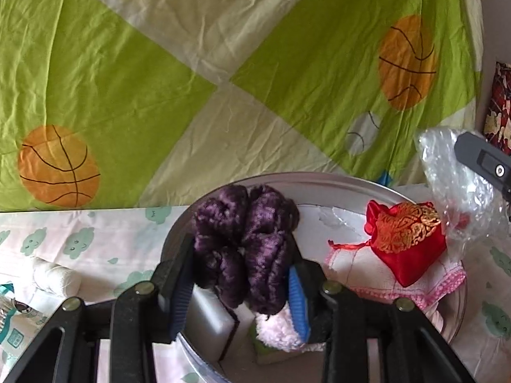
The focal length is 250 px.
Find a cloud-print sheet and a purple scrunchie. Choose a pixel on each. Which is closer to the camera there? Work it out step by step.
Cloud-print sheet: pixel (114, 247), depth ≈ 28.7 cm
Purple scrunchie: pixel (241, 258), depth ≈ 9.9 cm
Comparison: 9.9 < 28.7
Closer: purple scrunchie
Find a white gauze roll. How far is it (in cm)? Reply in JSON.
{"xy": [55, 279], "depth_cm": 19.4}
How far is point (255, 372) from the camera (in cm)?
14.5
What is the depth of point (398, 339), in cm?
5.0
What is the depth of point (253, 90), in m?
0.306
